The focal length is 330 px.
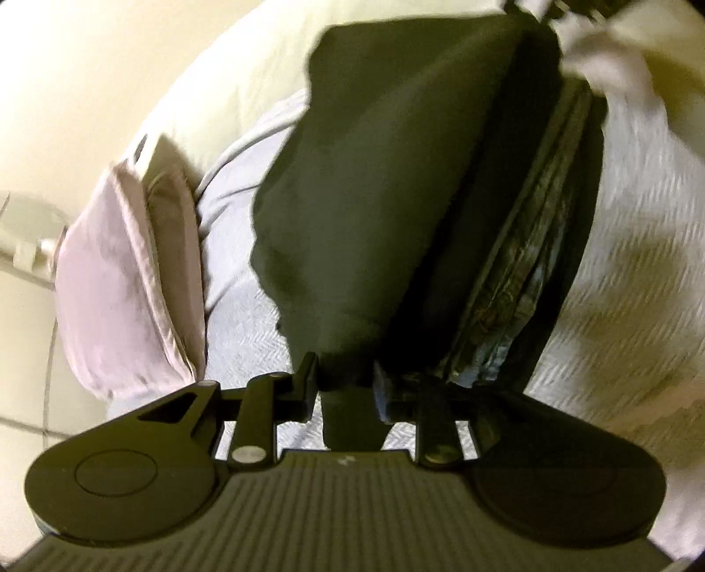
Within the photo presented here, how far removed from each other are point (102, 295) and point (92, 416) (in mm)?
1361

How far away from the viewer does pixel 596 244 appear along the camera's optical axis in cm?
23.5

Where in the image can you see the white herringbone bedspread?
[639, 273]

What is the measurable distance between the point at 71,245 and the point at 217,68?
52.4cm

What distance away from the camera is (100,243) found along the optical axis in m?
0.521

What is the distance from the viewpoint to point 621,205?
0.731 feet

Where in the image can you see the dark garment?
(388, 184)

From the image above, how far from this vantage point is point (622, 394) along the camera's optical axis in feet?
0.622

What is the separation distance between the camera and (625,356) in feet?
0.648

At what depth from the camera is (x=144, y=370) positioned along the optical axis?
56.8 centimetres

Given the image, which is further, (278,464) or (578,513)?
(278,464)

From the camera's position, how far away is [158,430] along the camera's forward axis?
6.3cm

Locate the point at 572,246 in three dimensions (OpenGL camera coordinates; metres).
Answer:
(0.194, 0.038, -0.242)

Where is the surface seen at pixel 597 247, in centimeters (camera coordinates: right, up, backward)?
(22.2, 3.9, -23.4)

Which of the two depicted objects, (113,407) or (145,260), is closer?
(145,260)

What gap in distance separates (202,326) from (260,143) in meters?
0.352

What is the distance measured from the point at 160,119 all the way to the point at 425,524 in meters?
0.814

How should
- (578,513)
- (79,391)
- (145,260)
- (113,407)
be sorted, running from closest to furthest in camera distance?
(578,513) → (145,260) → (113,407) → (79,391)

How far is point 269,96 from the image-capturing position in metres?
0.503
